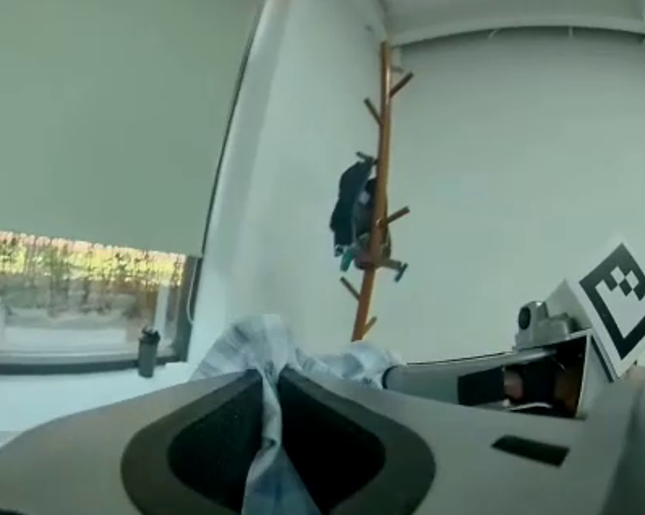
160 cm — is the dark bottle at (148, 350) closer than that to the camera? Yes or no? yes
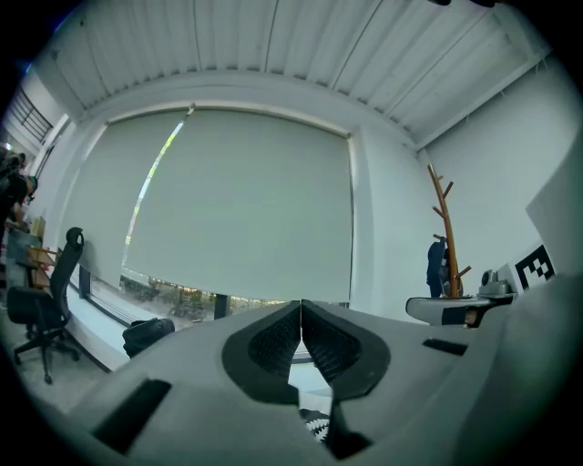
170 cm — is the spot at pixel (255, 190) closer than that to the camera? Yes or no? yes
